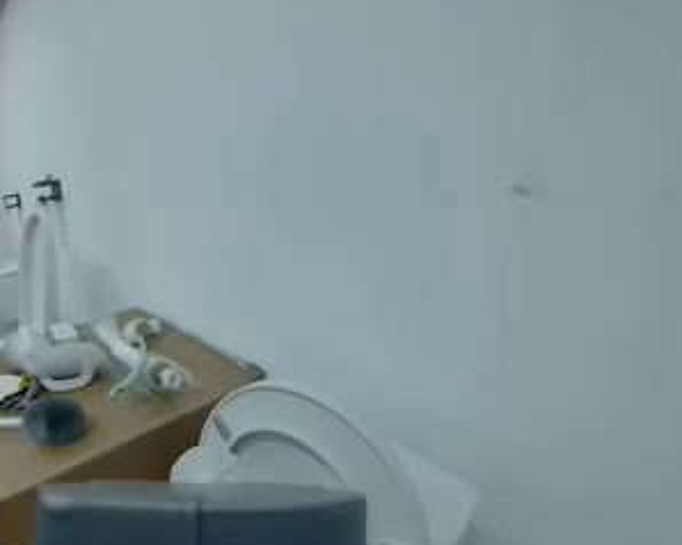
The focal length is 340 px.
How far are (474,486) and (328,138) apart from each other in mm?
560

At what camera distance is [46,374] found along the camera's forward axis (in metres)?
0.50

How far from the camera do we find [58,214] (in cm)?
129.7

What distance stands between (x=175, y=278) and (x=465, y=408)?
28.19 inches

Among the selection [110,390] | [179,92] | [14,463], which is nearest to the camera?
[14,463]

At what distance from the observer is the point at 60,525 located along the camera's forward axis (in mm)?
38

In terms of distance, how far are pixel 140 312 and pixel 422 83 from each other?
0.91m

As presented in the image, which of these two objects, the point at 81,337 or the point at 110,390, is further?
the point at 81,337

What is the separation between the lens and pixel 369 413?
0.57m

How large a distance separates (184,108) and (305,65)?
0.33 metres

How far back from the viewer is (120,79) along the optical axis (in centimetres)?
82.4

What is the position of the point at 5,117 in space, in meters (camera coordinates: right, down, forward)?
(-2.126, -1.257, 1.649)

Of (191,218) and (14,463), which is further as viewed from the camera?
(191,218)

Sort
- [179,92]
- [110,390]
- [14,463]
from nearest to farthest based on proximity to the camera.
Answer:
[14,463], [110,390], [179,92]

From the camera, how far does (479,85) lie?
1.400ft

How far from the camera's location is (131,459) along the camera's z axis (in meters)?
0.43

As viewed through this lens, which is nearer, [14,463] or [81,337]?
[14,463]

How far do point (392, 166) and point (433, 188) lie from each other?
0.07m

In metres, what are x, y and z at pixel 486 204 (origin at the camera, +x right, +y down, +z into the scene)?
(0.177, -0.084, 0.447)

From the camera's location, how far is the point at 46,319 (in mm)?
906

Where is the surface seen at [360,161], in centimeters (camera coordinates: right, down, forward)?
(3.2, -15.9, 52.5)

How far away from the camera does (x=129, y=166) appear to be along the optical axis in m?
0.87

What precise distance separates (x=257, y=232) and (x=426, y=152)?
1.069ft
